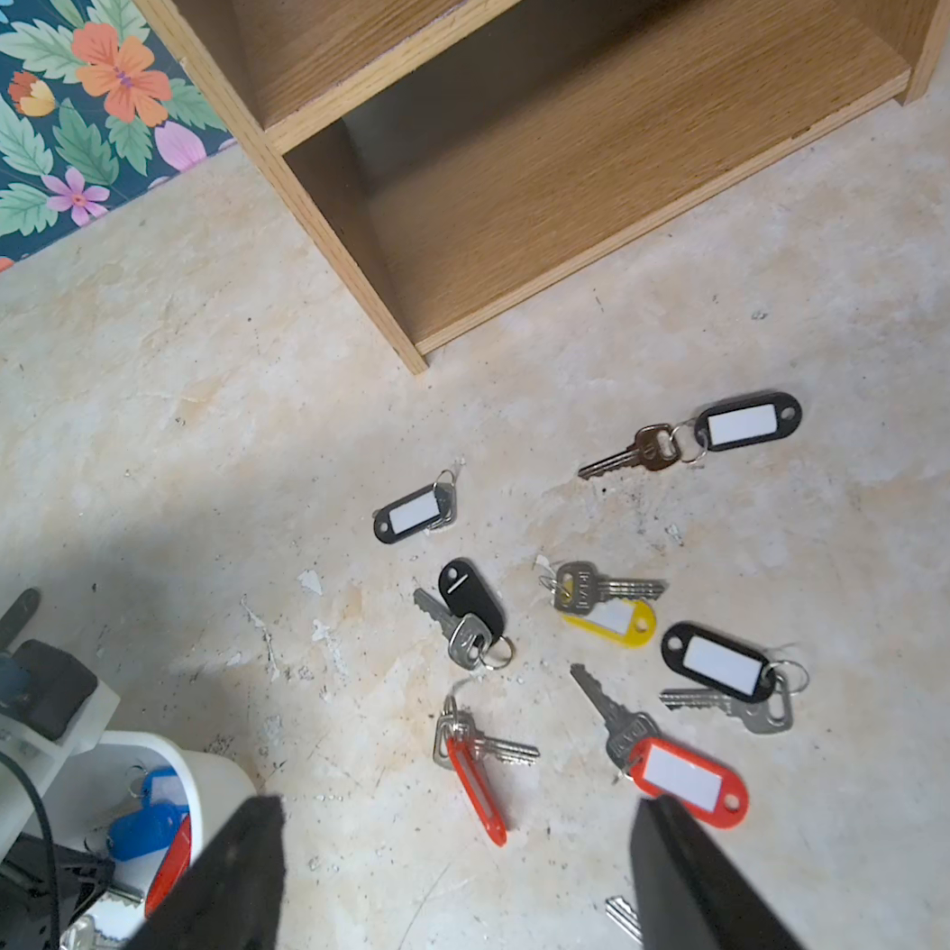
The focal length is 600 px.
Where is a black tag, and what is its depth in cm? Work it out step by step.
Pixel: (463, 589)
Endpoints: (445, 565), (497, 639)
Size in pixels = √((497 − 445)² + (639 − 565)²) = 90 px
Actual size ≈ 4.7 cm
Depth = focal length × actual size ÷ size in pixels = 600 × 4.7 ÷ 90 = 31.3 cm
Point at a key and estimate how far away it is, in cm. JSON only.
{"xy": [656, 450], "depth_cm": 31.6}
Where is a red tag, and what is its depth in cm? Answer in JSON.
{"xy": [668, 770], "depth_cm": 26.4}
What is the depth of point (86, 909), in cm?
28.3
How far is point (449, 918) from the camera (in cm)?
27.7
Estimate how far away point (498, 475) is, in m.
0.344
